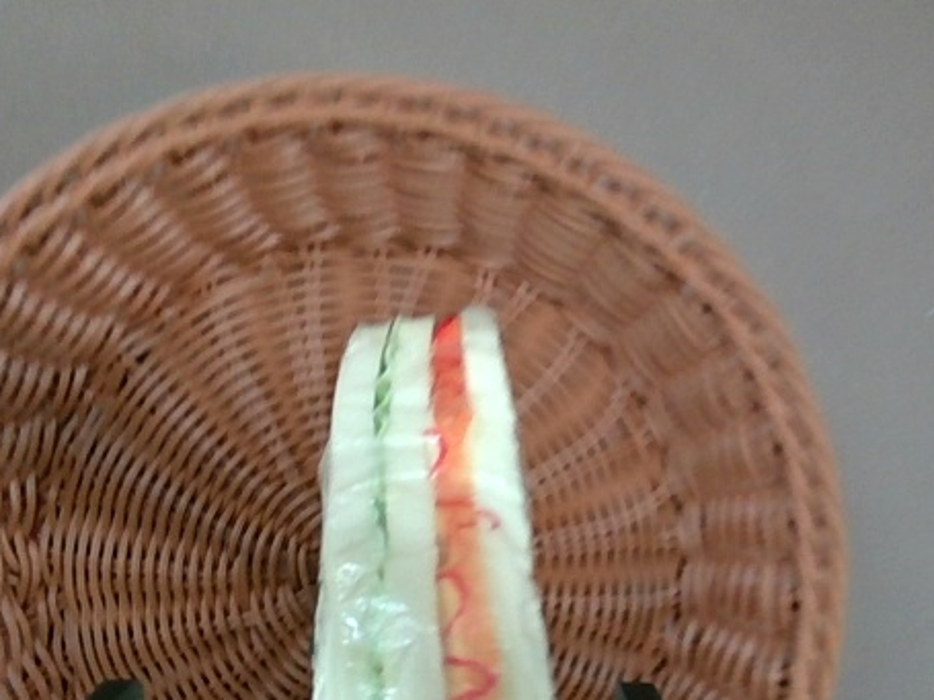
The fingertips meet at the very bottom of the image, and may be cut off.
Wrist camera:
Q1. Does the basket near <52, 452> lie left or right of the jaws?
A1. Hmm, left.

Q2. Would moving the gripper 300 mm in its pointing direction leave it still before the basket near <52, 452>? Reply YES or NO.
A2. NO

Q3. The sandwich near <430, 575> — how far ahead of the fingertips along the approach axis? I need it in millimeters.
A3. 14 mm.

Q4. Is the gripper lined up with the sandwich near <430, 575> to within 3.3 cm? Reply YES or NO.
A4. YES

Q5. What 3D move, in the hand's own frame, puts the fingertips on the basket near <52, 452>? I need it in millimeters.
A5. You'd move 118 mm to the left, 31 mm up and 108 mm forward.

